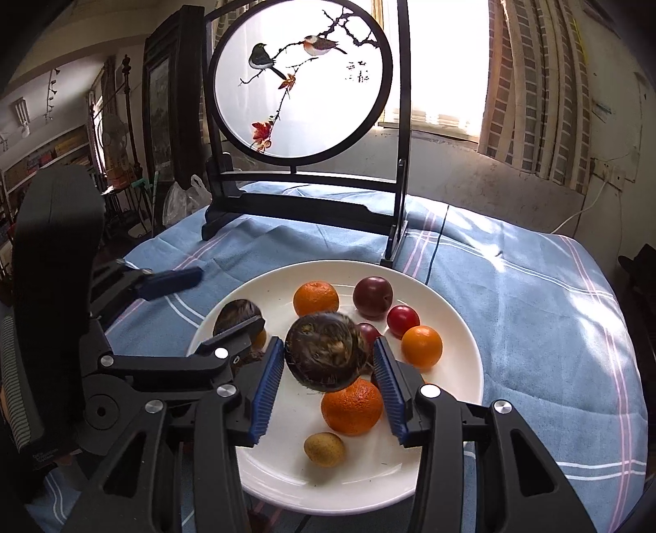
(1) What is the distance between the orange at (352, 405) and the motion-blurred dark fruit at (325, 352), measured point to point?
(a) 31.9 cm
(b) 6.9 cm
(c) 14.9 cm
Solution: (b)
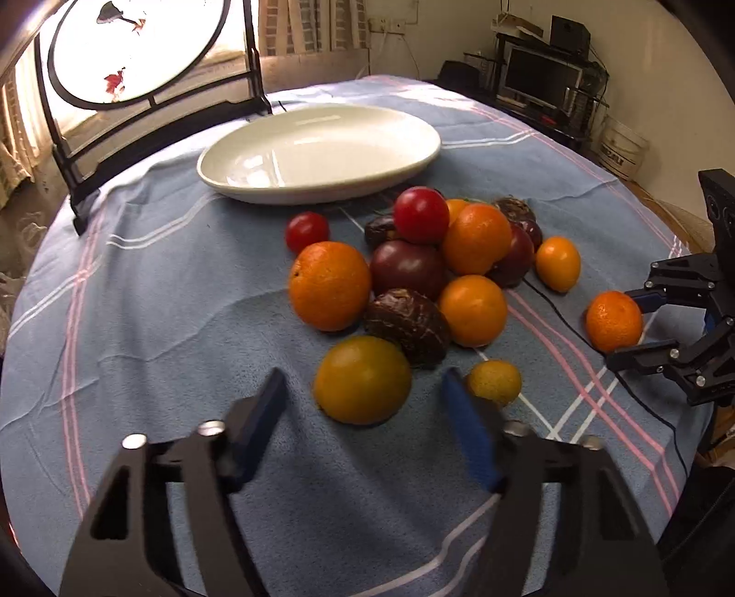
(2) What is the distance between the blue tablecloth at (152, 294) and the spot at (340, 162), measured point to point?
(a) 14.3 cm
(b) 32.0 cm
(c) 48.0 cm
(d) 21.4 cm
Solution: (d)
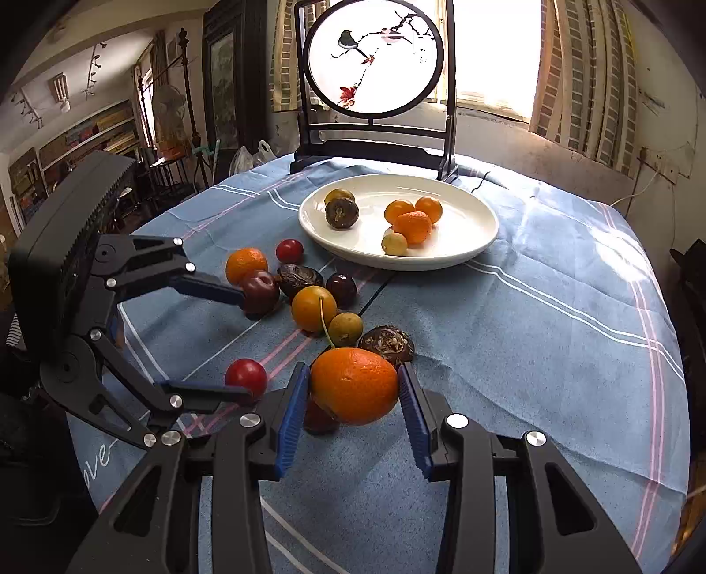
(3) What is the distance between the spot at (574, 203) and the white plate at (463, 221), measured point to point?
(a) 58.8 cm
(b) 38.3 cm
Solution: (b)
